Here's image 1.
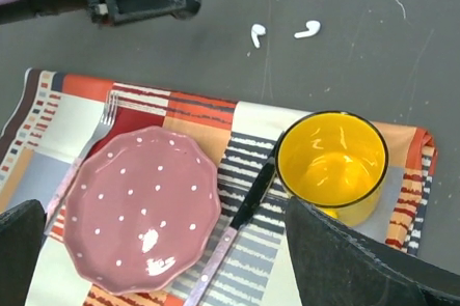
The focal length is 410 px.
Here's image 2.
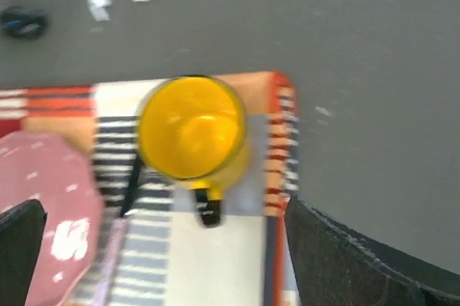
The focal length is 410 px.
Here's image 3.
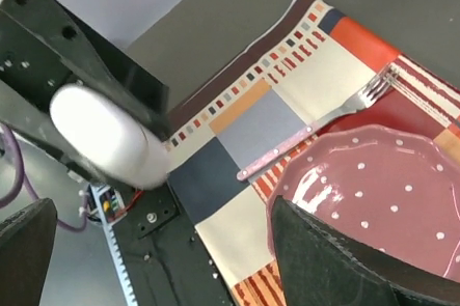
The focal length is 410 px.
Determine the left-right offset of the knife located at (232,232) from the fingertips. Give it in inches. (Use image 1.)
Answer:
My estimate is 2.6 inches right.
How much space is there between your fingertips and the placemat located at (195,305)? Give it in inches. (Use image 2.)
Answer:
9.7 inches, roughly.
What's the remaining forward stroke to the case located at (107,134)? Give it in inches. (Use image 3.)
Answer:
Approx. 1.0 inches.
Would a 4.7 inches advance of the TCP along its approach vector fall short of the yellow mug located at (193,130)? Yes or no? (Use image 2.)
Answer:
yes
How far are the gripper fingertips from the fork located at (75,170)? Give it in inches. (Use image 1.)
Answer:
About 16.0 inches from the fork located at (75,170).
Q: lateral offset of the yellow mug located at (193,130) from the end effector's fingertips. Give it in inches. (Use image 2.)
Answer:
About 0.9 inches right.
